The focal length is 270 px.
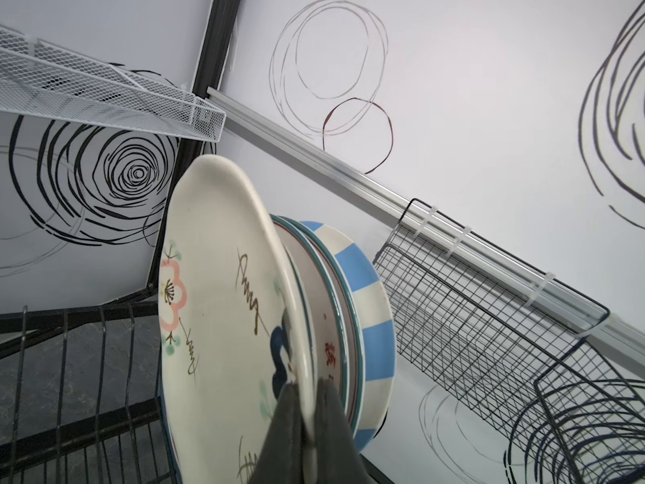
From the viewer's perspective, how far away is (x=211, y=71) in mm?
478

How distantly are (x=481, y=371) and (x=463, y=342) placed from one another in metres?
0.06

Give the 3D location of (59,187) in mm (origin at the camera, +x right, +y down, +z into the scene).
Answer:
(-394, -76, 381)

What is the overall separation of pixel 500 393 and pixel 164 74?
0.73 metres

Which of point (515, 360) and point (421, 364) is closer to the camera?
point (515, 360)

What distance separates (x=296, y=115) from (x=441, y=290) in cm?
36.3

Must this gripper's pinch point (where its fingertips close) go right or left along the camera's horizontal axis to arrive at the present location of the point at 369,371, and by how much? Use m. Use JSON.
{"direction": "right", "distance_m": 0.039}

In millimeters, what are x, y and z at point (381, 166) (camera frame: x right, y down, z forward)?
(94, -114, 444)

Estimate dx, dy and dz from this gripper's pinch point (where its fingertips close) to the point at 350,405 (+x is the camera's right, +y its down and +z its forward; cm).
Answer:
(2.2, 3.8, 6.3)

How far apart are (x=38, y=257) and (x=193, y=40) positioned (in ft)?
1.37

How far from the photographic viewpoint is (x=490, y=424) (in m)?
0.46

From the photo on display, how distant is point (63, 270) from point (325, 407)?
58.5 cm

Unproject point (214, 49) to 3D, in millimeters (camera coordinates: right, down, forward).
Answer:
(-191, -319, 466)

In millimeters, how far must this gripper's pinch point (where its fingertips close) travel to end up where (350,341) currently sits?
72

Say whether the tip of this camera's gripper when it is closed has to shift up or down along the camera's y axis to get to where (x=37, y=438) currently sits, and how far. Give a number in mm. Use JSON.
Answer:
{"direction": "down", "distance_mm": 148}

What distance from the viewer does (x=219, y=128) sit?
1.508 feet

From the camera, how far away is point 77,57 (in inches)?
12.23

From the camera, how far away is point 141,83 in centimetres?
38.0

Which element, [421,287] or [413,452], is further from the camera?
[413,452]

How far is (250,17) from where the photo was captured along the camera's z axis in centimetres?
47.3

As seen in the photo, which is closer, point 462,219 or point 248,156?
point 462,219

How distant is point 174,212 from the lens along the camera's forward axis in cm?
18.0

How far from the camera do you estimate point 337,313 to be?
16.1 centimetres

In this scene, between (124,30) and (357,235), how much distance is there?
0.44 meters

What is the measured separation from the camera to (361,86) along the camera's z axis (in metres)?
0.43
